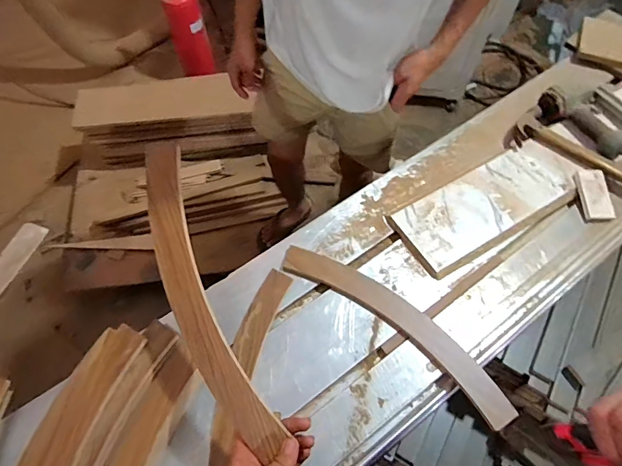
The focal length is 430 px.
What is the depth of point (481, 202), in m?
0.83
